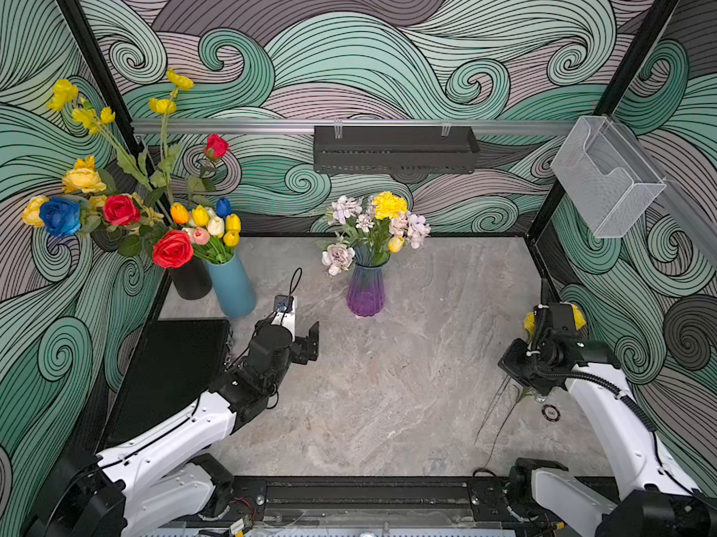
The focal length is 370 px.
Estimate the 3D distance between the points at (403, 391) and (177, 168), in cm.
87.8
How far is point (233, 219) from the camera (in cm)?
84.1
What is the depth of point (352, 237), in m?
0.89
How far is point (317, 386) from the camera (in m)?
0.91
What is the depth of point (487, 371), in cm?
92.7
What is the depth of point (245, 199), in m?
1.19
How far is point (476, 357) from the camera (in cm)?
95.9
